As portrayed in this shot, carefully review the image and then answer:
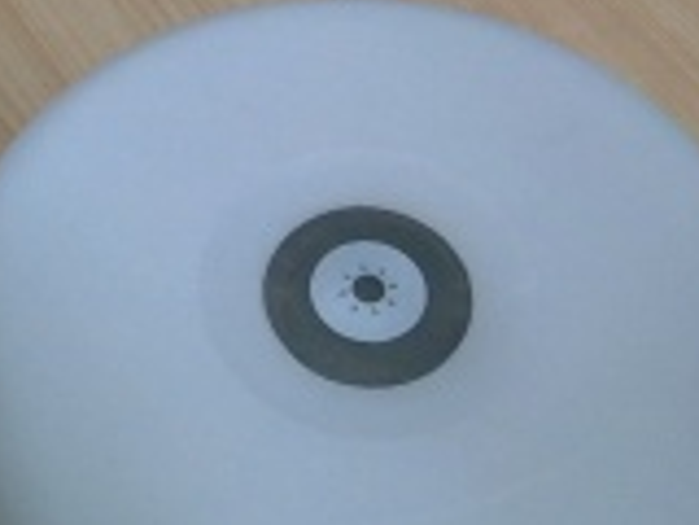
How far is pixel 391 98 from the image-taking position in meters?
0.089

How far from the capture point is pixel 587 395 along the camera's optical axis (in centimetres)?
7.7

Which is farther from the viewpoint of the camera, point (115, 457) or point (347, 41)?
point (347, 41)

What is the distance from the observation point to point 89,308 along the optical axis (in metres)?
0.076

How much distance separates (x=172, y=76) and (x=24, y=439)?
0.037 meters

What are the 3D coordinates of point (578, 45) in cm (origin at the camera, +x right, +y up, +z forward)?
(6.6, 6.3, 27.8)

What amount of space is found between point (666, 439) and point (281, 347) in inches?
1.21

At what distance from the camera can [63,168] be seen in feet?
0.275

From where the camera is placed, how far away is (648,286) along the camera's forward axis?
0.270 feet

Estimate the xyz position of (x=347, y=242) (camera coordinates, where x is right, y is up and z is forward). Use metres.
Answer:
(0.000, 0.002, 0.081)

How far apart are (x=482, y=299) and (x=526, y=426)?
0.011 meters

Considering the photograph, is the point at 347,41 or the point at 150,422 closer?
the point at 150,422

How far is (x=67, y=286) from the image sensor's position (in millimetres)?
77

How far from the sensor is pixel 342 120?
0.288 ft

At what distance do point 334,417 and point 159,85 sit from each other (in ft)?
0.122

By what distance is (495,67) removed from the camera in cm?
9.2

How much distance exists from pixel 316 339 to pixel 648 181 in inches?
1.35

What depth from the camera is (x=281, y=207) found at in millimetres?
82

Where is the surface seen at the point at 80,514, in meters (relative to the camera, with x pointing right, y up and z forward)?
(-0.020, -0.018, 0.070)

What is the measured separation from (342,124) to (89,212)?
24 mm
